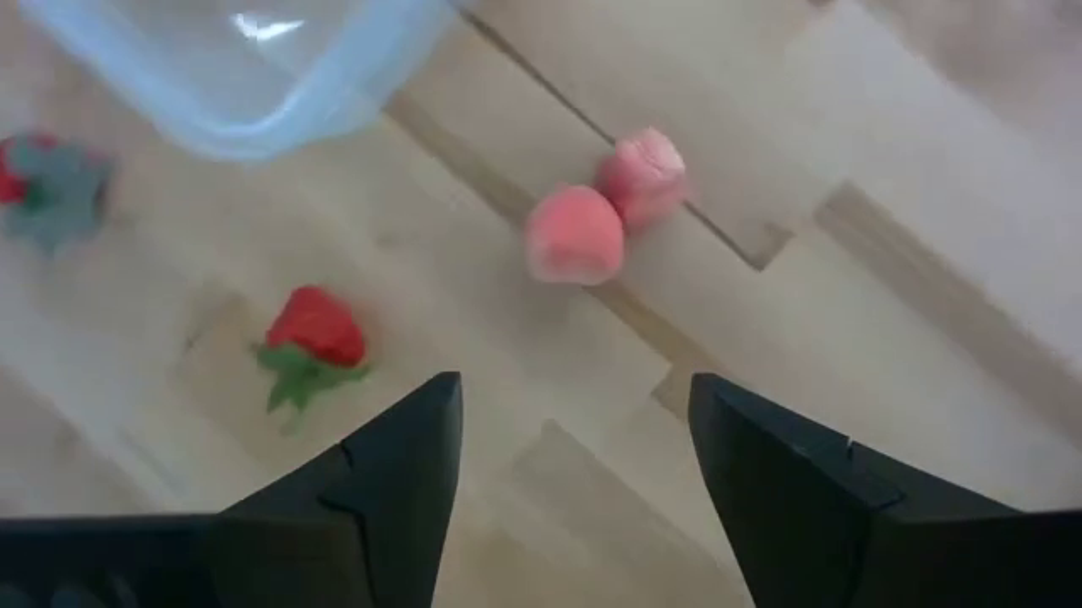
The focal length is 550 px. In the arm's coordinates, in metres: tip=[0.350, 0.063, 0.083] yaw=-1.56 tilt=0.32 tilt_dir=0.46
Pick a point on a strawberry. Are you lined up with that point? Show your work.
Strawberry: at (313, 330)
Spot straight below the gripper: (604, 337)
Gap right in the image ≈ -0.096 m
Gap up in the image ≈ 0.004 m
Image right, in the arm's axes = (cos(yaw), sin(yaw)) = (cos(-1.56), sin(-1.56)) = (0.011, -1.000)
Image up, in the arm's axes = (-sin(yaw), cos(yaw)) = (1.000, 0.011)
Move = gap right × image right + gap up × image up = -0.096 × (0.011, -1.000) + 0.004 × (1.000, 0.011) = (0.003, 0.096) m
Goal = tip + move = (0.350, 0.063) + (0.003, 0.096) = (0.353, 0.159) m
Length of the move = √(0.003² + 0.096²) = 0.096 m
Lined up (within 0.02 m)? 0.096 ≥ 0.02, so no
